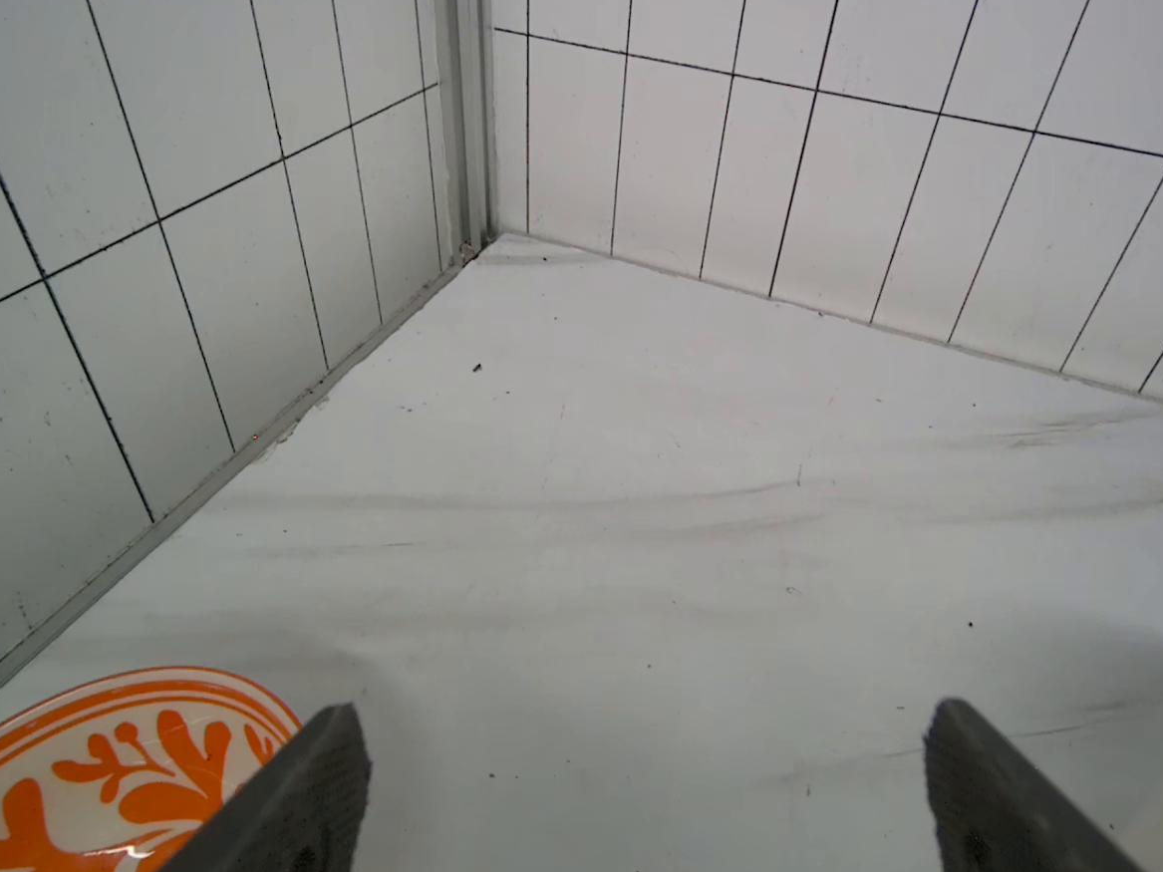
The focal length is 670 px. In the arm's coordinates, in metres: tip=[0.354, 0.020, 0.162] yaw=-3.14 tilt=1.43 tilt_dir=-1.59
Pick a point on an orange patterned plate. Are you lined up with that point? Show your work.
Orange patterned plate: pixel (42, 797)
Where the gripper would land if lowered vertically: below the image
Gap right in the image ≈ -0.140 m
Gap up in the image ≈ 0.032 m
Image right, in the arm's axes = (cos(yaw), sin(yaw)) = (cos(-3.14), sin(-3.14)) = (-1.000, -0.002)
Image up, in the arm's axes = (-sin(yaw), cos(yaw)) = (0.002, -1.000)
Move = gap right × image right + gap up × image up = -0.140 × (-1.000, -0.002) + 0.032 × (0.002, -1.000) = (0.140, -0.032) m
Goal = tip + move = (0.354, 0.020) + (0.140, -0.032) = (0.494, -0.012) m
Length of the move = √(0.140² + (-0.032)²) = 0.144 m
Lined up (within 0.02 m)? 0.144 ≥ 0.02, so no
